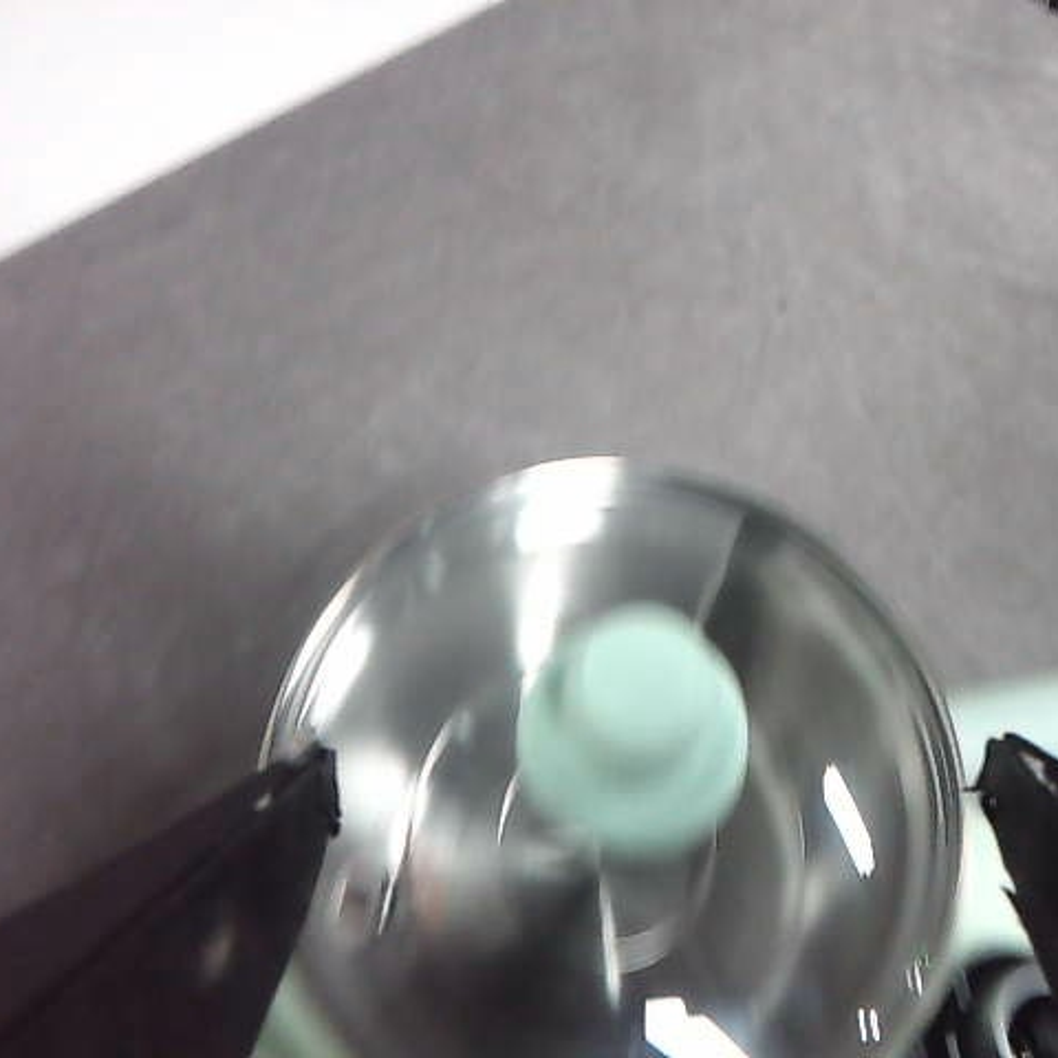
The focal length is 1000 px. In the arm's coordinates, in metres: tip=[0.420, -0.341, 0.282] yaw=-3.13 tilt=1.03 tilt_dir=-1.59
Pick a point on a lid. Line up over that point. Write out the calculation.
Lid: at (574, 805)
Going straight down, the gripper lands at: (639, 1030)
Gap right in the picture: about -0.015 m
Gap up in the picture: about 0.029 m
Picture right, in the arm's axes = (cos(yaw), sin(yaw)) = (cos(-3.13), sin(-3.13)) = (-1.000, -0.012)
Picture up, in the arm's axes = (-sin(yaw), cos(yaw)) = (0.012, -1.000)
Move = gap right * picture right + gap up * picture up = -0.015 * (-1.000, -0.012) + 0.029 * (0.012, -1.000) = (0.015, -0.029) m
Target = tip + move = (0.420, -0.341) + (0.015, -0.029) = (0.435, -0.370) m
Distance to move = sqrt(0.015^2 + (-0.029)^2) = 0.033 m
Lined up before moving (within 0.02 m)? 0.033 >= 0.02, so no
